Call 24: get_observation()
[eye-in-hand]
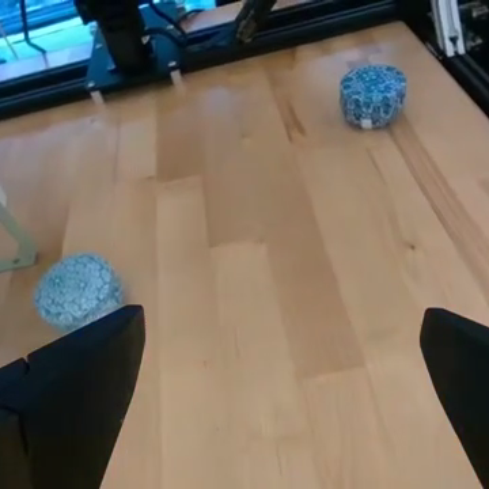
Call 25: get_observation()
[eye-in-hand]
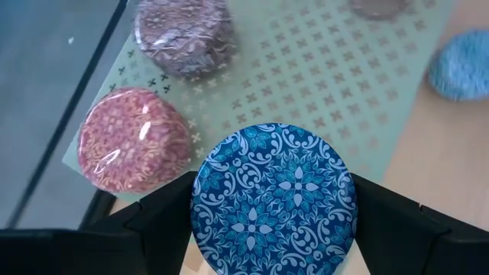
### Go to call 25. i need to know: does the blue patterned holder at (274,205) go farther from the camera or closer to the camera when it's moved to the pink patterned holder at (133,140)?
Farther.

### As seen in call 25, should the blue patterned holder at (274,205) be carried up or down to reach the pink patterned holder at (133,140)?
Up.

